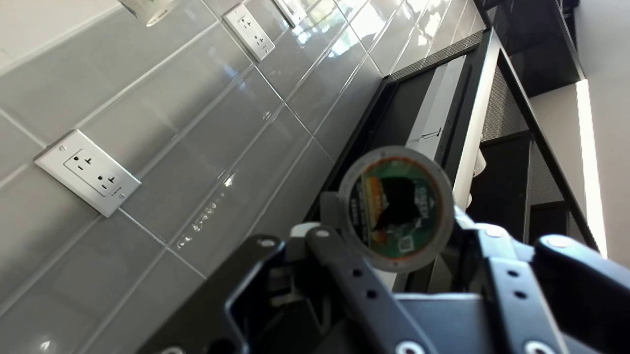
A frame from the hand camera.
Input: Do you think the point at (x=546, y=288) or the coffee pod at (x=399, y=250) is closer to the camera?
Output: The point at (x=546, y=288)
Input: Tell me the distance from the camera to the point at (x=196, y=309).
Output: 3.4 in
Input: Depth of the point at (x=350, y=314) from the viewer?
Output: 3.3 in
Input: How far is the point at (x=110, y=224) from me, looking through this camera?
Output: 18.8 in
Input: Estimate the true distance between the coffee pod at (x=399, y=250) and the point at (x=308, y=39).
Output: 29.7 in
Input: Judging from the image, how far is the point at (x=258, y=239) from the point at (x=350, y=314)?
Output: 1.8 in
